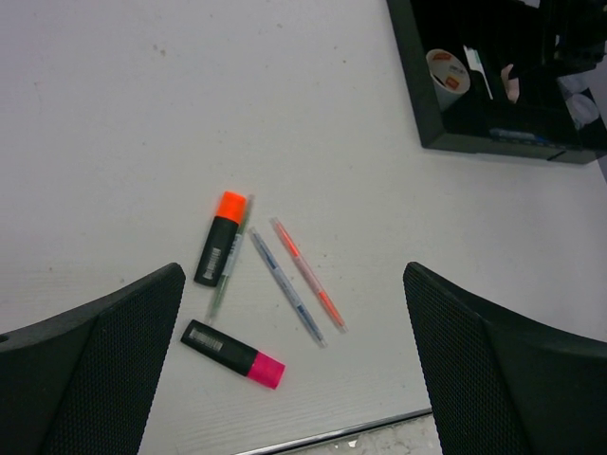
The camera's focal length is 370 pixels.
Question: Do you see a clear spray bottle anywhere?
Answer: No.

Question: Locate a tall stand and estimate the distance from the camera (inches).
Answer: Not found.

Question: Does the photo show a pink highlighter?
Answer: Yes.

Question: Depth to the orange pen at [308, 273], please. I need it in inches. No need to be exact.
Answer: 16 inches.

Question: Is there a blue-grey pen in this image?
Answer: Yes.

